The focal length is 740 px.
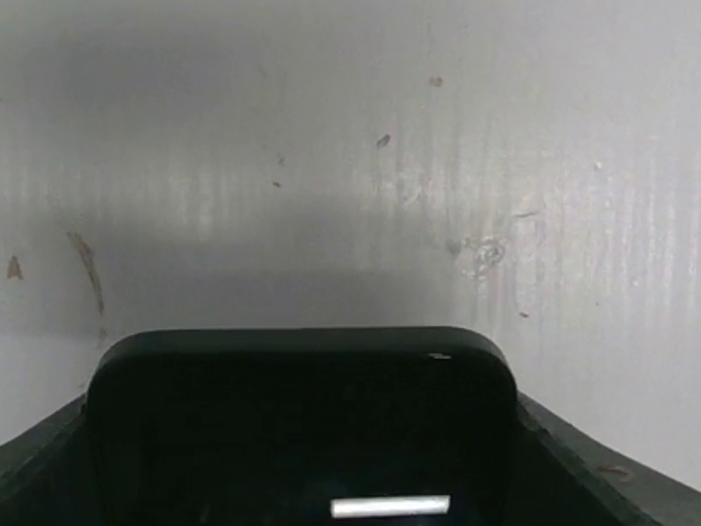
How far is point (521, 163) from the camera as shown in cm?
17.0

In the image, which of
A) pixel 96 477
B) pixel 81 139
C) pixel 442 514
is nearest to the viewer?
pixel 96 477

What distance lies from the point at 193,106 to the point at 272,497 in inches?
3.37

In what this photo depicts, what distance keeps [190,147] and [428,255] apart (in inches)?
2.32

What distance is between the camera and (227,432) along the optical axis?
13.2 cm

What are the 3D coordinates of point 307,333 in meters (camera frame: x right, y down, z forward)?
(-0.008, 0.013, 0.134)

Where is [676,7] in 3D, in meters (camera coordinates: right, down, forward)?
(0.072, -0.056, 0.169)

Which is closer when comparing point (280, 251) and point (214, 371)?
point (214, 371)

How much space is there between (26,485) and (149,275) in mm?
79

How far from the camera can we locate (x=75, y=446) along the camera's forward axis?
0.367ft

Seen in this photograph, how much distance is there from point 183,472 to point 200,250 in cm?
5.3

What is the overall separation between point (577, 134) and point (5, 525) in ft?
0.458

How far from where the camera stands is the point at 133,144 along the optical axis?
0.536 feet

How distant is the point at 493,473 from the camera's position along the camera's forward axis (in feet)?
0.447

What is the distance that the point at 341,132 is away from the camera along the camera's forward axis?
0.166 meters

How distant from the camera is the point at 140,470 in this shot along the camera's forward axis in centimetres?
13.0

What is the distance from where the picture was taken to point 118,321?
0.167 meters

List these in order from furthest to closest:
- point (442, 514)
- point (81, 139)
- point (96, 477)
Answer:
point (81, 139) → point (442, 514) → point (96, 477)

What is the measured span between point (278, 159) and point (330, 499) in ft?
0.244

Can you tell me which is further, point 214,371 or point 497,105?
point 497,105

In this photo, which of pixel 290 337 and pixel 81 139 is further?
pixel 81 139

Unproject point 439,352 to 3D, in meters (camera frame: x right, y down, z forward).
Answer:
(0.016, 0.016, 0.132)

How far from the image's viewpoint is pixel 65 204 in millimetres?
163
